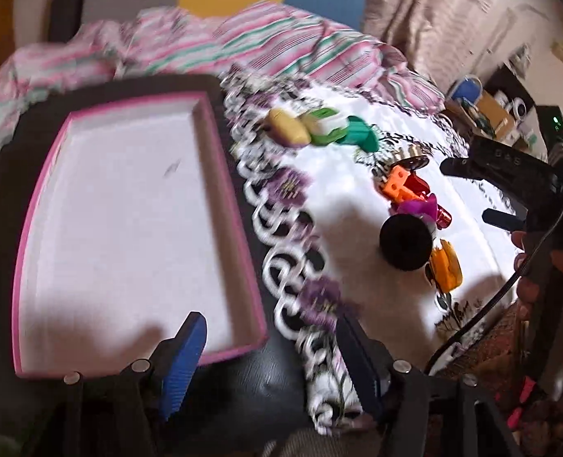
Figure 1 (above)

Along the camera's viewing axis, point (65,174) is 19.9 cm out.
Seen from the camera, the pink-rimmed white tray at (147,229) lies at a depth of 19.4 cm.
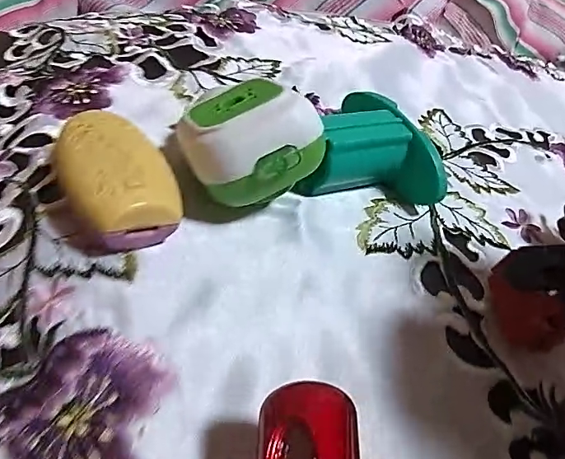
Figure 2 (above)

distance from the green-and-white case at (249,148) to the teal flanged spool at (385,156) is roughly 7.9 cm
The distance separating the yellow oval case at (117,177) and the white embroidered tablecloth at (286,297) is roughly 7.4 cm.
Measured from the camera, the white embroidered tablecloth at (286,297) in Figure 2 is 18.1 cm away.
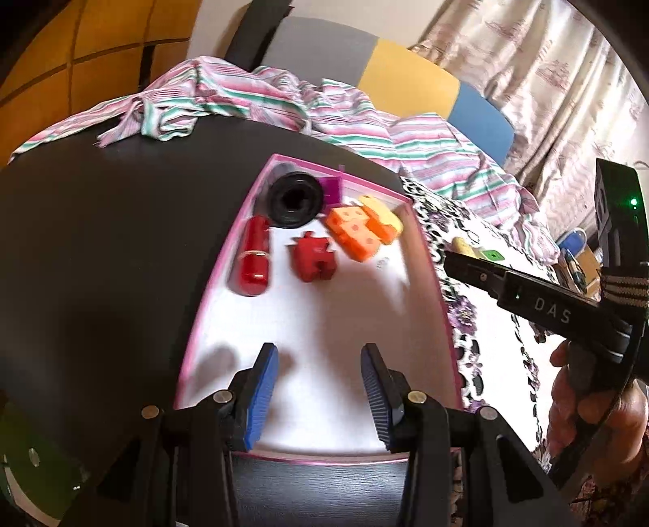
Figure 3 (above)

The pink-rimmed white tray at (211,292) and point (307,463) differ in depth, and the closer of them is point (307,463).
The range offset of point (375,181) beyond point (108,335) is 26.1 cm.
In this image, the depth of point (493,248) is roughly 43.8 cm.
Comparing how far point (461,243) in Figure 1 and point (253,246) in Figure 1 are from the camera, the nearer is point (253,246) in Figure 1.
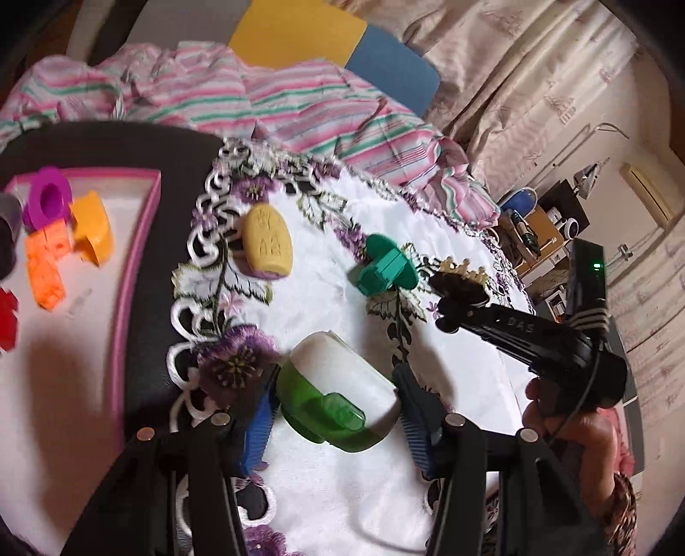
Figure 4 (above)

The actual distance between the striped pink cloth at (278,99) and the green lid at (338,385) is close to 61.6 cm.
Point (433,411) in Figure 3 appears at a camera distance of 6.7 cm.
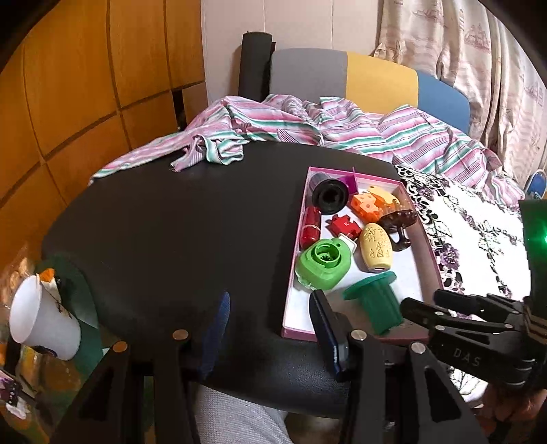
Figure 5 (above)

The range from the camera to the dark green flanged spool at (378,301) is 18.4 cm.
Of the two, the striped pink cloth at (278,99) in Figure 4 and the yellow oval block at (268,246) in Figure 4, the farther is the striped pink cloth.
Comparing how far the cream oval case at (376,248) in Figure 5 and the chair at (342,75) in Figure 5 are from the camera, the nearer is the cream oval case.
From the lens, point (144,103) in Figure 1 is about 25.4 cm away.
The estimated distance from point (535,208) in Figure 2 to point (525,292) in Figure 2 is 12.0 cm.
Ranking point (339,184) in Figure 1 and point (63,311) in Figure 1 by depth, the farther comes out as point (339,184) in Figure 1.
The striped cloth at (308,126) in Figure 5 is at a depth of 56.3 cm.
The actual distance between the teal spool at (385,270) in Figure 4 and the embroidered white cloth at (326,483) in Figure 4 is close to 18.9 cm.
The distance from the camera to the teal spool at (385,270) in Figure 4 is 24.6 cm.
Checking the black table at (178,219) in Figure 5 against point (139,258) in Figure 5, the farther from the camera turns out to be the black table at (178,219) in Figure 5.
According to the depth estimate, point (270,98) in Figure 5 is 87.9 cm from the camera.
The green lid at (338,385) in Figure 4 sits 9.6 cm from the camera.
